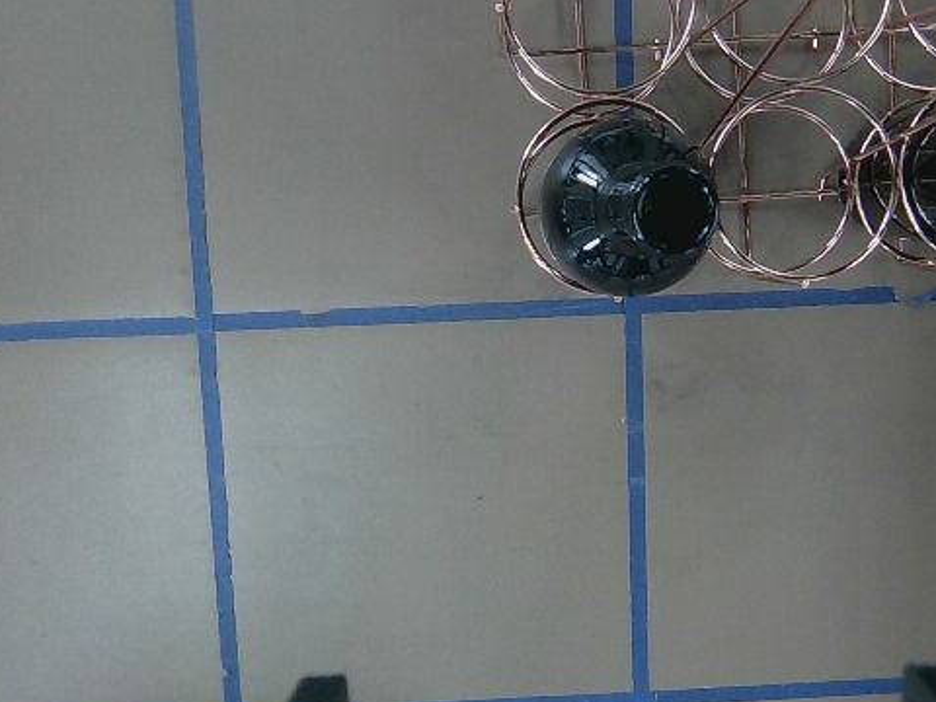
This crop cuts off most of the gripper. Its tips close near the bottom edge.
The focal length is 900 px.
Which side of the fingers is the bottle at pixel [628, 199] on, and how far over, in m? Right by 0.010 m
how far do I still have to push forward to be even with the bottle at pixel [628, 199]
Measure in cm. 11.9 cm
